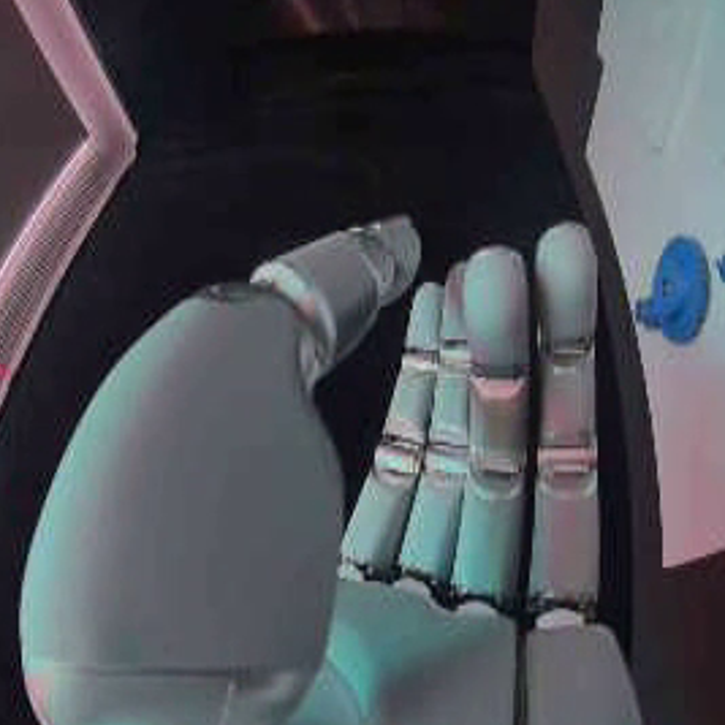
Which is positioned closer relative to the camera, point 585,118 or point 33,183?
point 585,118

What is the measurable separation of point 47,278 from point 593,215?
1.766m

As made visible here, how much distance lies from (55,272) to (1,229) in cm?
29.1

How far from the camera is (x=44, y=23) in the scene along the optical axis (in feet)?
2.877

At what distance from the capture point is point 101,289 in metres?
1.119

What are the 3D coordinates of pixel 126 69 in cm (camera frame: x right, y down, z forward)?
(-108.9, -113.0, 128.0)

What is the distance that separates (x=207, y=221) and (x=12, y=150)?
90.4 cm

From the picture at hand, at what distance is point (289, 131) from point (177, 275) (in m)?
0.548

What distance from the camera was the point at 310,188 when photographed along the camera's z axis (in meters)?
1.014

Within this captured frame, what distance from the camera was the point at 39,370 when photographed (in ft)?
3.405

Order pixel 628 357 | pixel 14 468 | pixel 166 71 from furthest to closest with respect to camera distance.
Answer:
pixel 166 71 > pixel 14 468 > pixel 628 357

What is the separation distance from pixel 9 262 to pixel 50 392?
48.0cm

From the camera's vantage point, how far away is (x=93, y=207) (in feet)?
4.349

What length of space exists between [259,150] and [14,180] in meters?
1.011

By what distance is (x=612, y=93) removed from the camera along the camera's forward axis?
0.300 metres

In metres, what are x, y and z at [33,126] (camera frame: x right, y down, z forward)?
(-1.304, -0.781, 0.969)

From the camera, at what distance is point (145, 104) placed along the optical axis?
1409mm

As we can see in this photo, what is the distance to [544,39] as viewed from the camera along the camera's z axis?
515 millimetres

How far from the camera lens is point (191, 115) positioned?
1.408 m

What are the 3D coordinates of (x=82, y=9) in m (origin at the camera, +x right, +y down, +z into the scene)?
(-1.233, -1.315, 1.041)

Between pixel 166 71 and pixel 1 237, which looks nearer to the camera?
pixel 1 237

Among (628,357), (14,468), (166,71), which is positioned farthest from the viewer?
(166,71)
